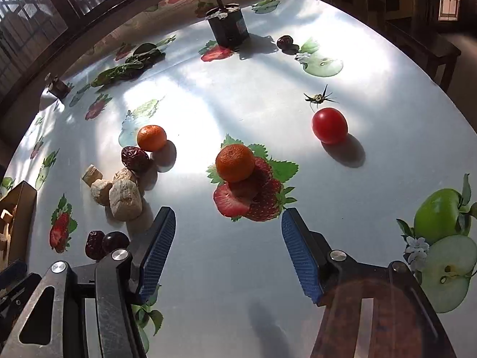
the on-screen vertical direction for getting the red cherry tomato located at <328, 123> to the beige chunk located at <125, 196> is down
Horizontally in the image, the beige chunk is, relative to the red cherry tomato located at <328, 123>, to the left.
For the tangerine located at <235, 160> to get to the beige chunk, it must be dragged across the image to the left.
